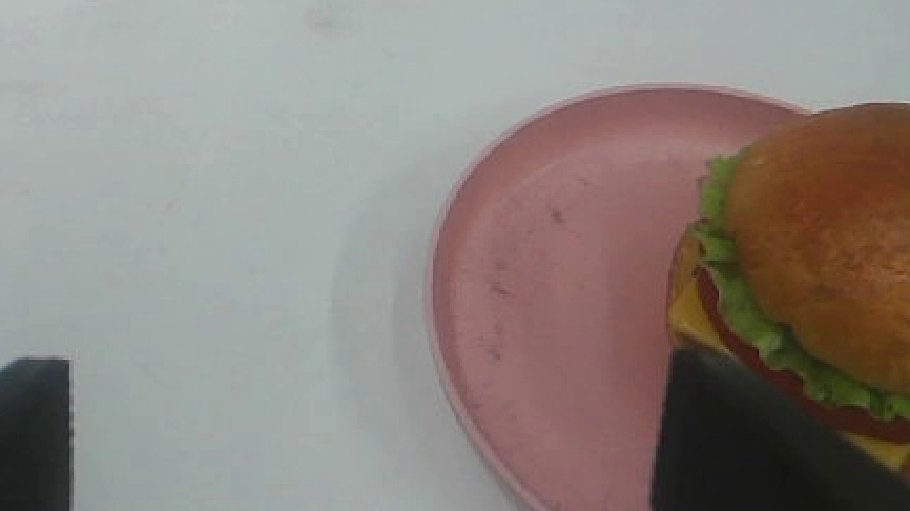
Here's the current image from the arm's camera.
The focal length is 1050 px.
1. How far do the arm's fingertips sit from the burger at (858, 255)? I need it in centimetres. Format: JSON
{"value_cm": 23.6}
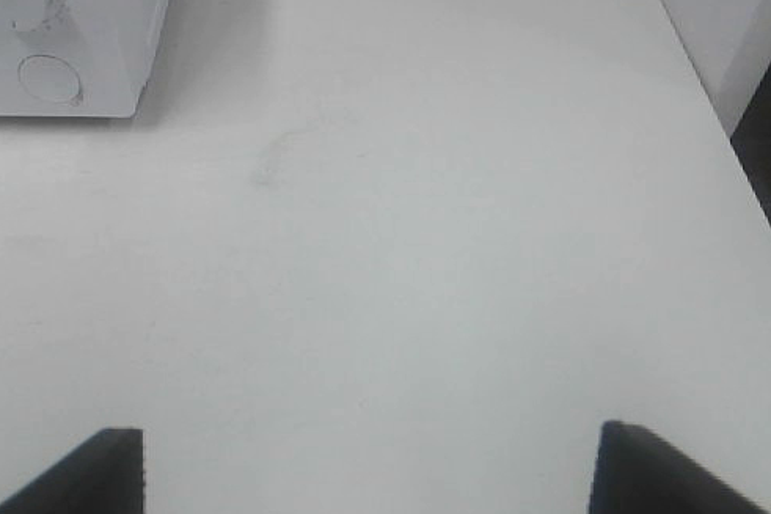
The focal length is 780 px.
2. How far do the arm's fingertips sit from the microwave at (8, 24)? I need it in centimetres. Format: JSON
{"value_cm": 39.8}
